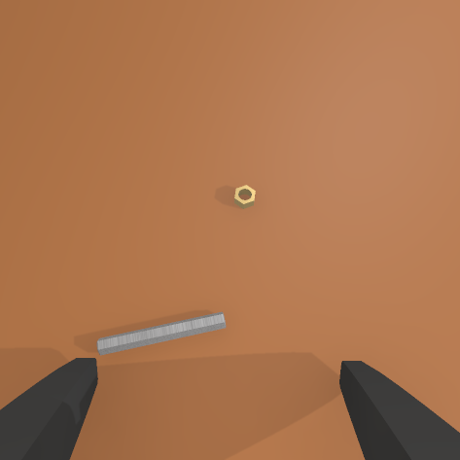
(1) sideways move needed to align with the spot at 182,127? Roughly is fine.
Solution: 2 cm to the left
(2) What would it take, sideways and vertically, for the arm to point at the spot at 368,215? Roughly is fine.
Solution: 7 cm to the right; 5 cm up
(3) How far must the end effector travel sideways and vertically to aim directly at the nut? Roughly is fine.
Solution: 1 cm to the right; 6 cm up
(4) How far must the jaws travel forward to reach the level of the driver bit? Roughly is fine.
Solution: 1 cm
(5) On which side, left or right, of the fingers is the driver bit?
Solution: left
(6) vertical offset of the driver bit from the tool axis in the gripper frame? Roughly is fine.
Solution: 1 cm up
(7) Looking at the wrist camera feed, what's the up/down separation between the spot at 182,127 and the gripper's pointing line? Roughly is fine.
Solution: 9 cm up
